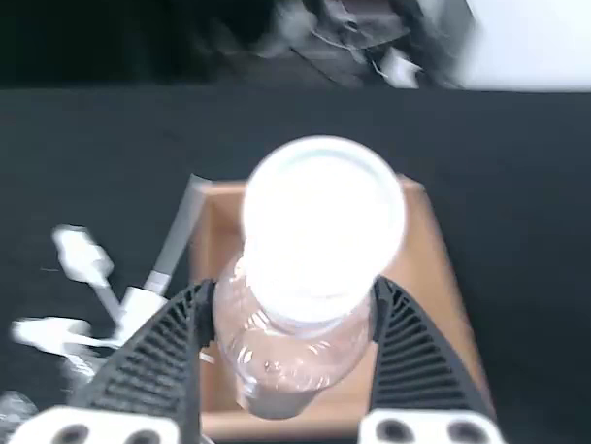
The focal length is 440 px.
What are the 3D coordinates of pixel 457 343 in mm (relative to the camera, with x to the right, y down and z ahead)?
(91, 68, 253)

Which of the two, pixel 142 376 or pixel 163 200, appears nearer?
pixel 142 376

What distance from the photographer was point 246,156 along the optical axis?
0.365 metres

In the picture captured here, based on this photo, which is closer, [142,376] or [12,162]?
[142,376]

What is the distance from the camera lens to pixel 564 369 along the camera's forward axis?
0.286 meters

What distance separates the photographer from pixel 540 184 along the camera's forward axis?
1.157 feet

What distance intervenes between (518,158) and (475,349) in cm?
16.6

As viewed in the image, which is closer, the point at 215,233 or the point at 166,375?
the point at 166,375

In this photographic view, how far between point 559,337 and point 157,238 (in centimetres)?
28.7

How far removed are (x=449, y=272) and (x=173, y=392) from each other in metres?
0.265

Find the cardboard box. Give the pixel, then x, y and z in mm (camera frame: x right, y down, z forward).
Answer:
[442, 279], at (89, 35, 272)

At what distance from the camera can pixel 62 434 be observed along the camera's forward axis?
7.5 cm

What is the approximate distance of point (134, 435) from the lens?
0.245ft

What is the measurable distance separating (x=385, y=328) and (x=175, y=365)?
1.92 inches

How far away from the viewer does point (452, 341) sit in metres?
0.258

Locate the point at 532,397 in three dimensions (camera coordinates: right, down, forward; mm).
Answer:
(147, 109, 279)

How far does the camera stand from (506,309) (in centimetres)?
30.5

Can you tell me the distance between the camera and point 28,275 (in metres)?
0.316
